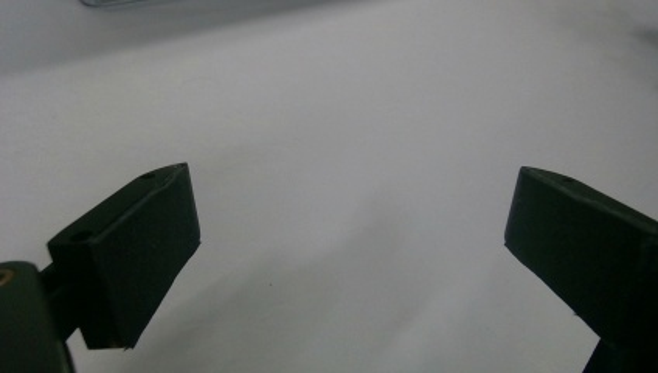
Find the distance between the spot at (334, 98) and the camera. Report lengths in mm. Roughly is fine. Reply in plain English.
As far as I can tell, the spot at (334, 98) is 198 mm from the camera.
What's the depth of the spot at (337, 319) in this frame? Report lengths in mm. Roughly is fine. Reply in plain English.
The camera is separated from the spot at (337, 319) by 127 mm.
I need to know which is nearer the camera, the spot at (81, 86) or the spot at (543, 353). Reply in plain English.
Depth-wise, of the spot at (81, 86) and the spot at (543, 353), the nearer is the spot at (543, 353).
What depth does the camera see the spot at (415, 176) at? Report lengths in mm. Roughly is fine. Reply in plain English.
The photo places the spot at (415, 176) at a depth of 176 mm.
